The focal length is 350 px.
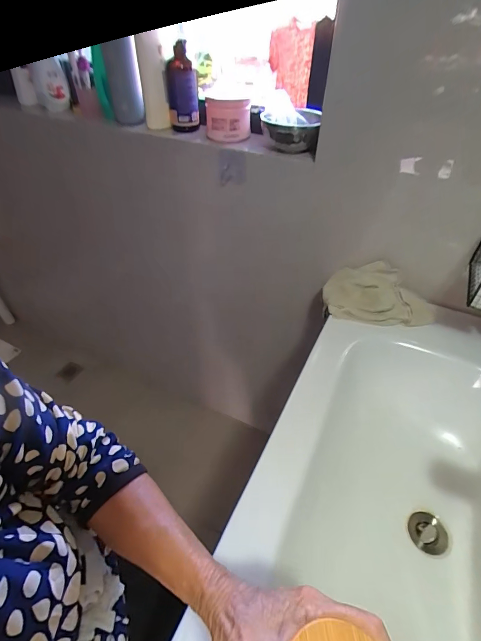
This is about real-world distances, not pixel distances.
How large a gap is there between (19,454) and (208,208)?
2.845 ft

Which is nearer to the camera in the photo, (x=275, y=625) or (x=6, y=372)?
(x=275, y=625)

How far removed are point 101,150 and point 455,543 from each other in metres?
1.24

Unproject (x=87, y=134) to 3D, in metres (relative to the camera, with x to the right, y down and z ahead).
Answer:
(-0.447, -0.542, 1.006)

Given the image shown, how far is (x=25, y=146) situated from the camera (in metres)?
1.15

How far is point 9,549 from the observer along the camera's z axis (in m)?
0.23

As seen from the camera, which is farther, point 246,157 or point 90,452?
point 246,157

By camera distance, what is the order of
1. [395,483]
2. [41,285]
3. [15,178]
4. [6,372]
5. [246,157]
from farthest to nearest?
[41,285]
[15,178]
[246,157]
[395,483]
[6,372]

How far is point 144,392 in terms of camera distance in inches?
60.12

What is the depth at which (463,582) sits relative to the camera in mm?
495

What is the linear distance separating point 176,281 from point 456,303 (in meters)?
0.97

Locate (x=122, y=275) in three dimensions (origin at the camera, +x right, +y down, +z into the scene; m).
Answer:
(-0.512, -0.194, 1.495)

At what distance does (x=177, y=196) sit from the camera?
1.05 metres

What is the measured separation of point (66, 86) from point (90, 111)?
3.32 inches

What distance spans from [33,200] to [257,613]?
155.1 centimetres

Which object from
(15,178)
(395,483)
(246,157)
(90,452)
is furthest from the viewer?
(15,178)

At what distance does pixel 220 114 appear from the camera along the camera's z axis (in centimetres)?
74.2

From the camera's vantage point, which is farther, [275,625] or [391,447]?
[391,447]

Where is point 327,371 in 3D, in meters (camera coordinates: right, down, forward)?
(0.171, 0.100, 0.678)

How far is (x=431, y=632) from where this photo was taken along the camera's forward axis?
466 mm

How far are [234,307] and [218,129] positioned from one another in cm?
63.0

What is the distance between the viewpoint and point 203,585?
0.839 ft

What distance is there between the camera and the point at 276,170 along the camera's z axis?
79.7 cm
